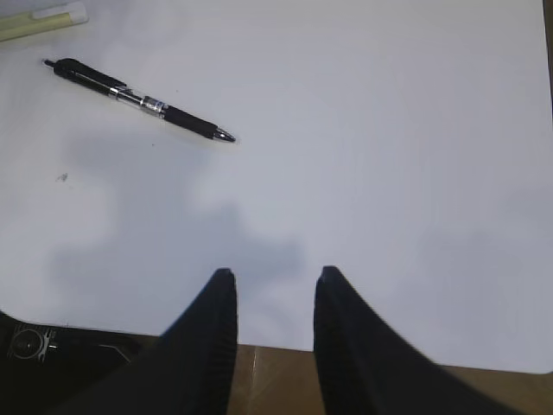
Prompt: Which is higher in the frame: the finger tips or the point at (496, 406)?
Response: the finger tips

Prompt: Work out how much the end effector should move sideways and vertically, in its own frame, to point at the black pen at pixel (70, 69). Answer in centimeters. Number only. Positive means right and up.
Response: (-14.1, 2.6)

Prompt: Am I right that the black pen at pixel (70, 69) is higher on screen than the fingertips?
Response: yes

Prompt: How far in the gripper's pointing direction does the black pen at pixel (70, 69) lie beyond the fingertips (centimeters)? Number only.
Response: 21.9

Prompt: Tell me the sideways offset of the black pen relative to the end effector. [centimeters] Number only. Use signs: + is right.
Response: -14.1

